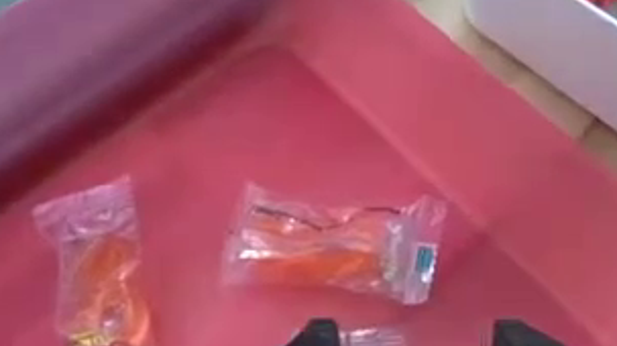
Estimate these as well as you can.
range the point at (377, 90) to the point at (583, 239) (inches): 3.5
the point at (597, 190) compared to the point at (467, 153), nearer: point at (597, 190)
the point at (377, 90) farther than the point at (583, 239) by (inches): 2.1
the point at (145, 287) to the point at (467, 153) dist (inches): 4.7
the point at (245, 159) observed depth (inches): 10.0
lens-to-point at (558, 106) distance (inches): 9.6
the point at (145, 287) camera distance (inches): 9.1
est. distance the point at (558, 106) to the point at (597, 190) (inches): 3.6
